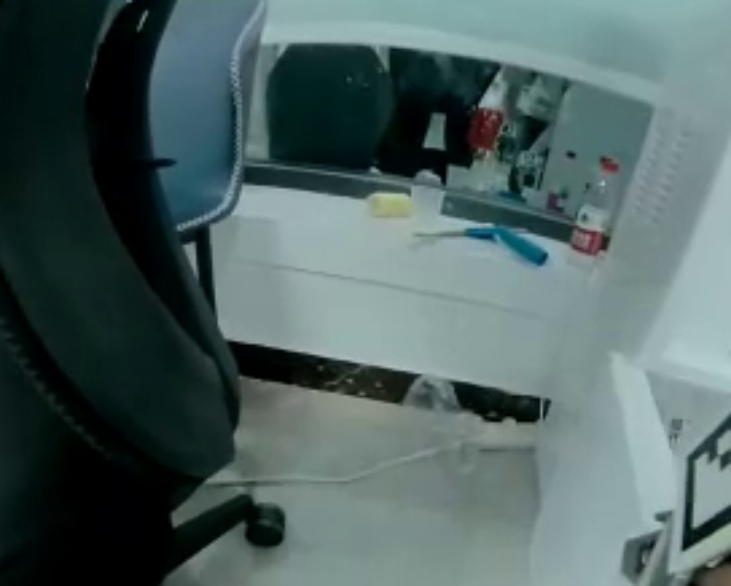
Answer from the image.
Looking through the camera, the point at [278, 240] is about 85.0 cm away.
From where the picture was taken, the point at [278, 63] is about 140.3 cm away.
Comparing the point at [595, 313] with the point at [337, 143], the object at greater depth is the point at [337, 143].
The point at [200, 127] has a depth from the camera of 70.4 cm.
